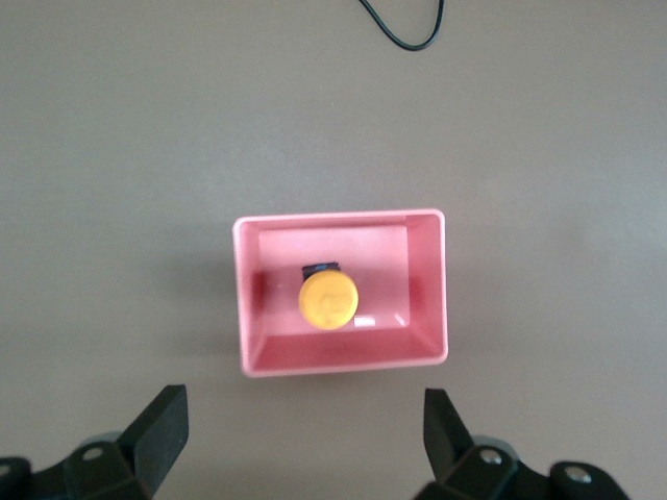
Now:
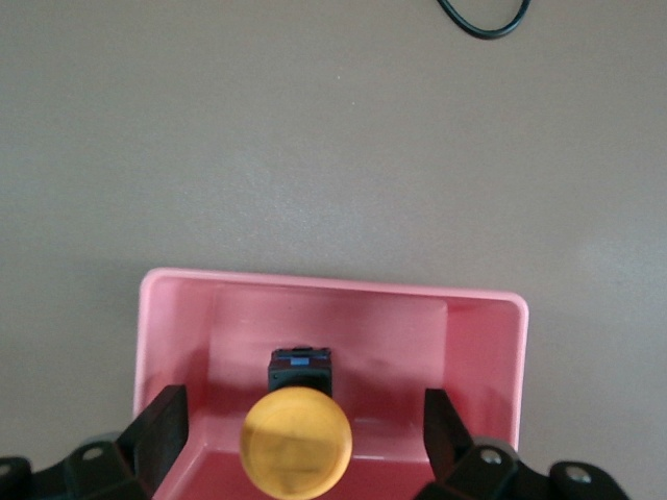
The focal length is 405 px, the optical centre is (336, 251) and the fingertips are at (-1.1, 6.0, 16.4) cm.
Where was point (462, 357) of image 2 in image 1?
[416, 256]
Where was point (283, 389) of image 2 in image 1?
[317, 273]
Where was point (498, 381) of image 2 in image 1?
[434, 262]
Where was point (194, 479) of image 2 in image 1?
[265, 347]
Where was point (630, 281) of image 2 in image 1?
[520, 201]
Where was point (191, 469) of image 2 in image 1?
[262, 343]
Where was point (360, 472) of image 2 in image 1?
[362, 332]
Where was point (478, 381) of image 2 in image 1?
[425, 268]
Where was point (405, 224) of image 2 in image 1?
[375, 179]
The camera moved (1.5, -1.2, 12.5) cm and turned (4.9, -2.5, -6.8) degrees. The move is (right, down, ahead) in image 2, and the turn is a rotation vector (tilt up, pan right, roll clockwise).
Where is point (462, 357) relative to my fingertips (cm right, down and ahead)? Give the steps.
Same point in image 1: (416, 256)
Lens distortion: small
With the camera's turn undone = (416, 256) rotated by (-4.9, 2.5, 6.8) degrees = (432, 302)
Parallax in y = 302 - 357 = -55 px
Pixels from centre = 302 - 251 = 51 px
Depth = (focal length · move down - pixels from centre · move ahead) / parallax = (405 · (-1.2) - 51 · 12.5) / (-55) = (-486 - 637.5) / (-55) = -1123.5 / (-55) = 20.4 cm
Right of the camera = (x - centre x) · depth / focal length = (462 - 336) · 20.4 / 405 = 6.3 cm
Down from the camera = (y - centre y) · depth / focal length = (357 - 251) · 20.4 / 405 = 5.3 cm
Offset = (right, down, depth) - fingertips = (6.3, 5.3, 20.4) - (-1.1, 6.0, 16.4) = (7.4, -0.7, 4.0) cm
Is that point where the fingertips would close? no
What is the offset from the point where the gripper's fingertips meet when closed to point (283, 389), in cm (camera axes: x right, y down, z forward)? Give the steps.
Same point in image 1: (317, 273)
Lens distortion: small
With the camera's turn undone = (317, 273) rotated by (-4.9, 2.5, 6.8) degrees = (330, 306)
Parallax in y = 306 - 389 = -83 px
Pixels from centre = 306 - 251 = 55 px
Depth = (focal length · move down - pixels from centre · move ahead) / parallax = (405 · (-1.2) - 55 · 12.5) / (-83) = (-486 - 687.5) / (-83) = -1173.5 / (-83) = 14.1 cm
Right of the camera = (x - centre x) · depth / focal length = (283 - 336) · 14.1 / 405 = -1.8 cm
Down from the camera = (y - centre y) · depth / focal length = (389 - 251) · 14.1 / 405 = 4.8 cm
Offset = (right, down, depth) - fingertips = (-1.8, 4.8, 14.1) - (-1.1, 6.0, 16.4) = (-0.7, -1.2, -2.3) cm
Is that point where the fingertips would close? maybe
